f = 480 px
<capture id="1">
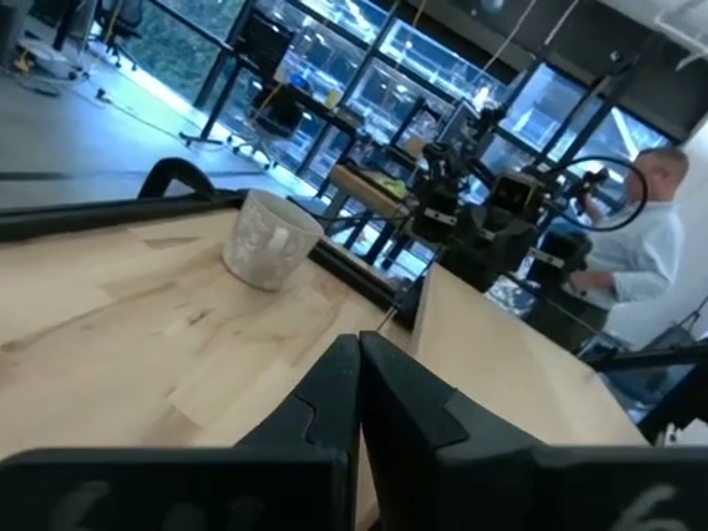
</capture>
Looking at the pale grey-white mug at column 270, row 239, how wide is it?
94 millimetres wide.

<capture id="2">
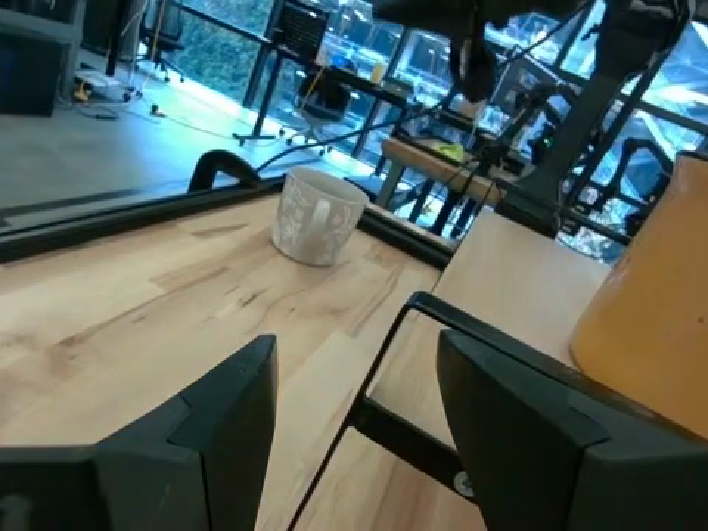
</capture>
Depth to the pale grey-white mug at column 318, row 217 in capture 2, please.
I'd say 534 millimetres.

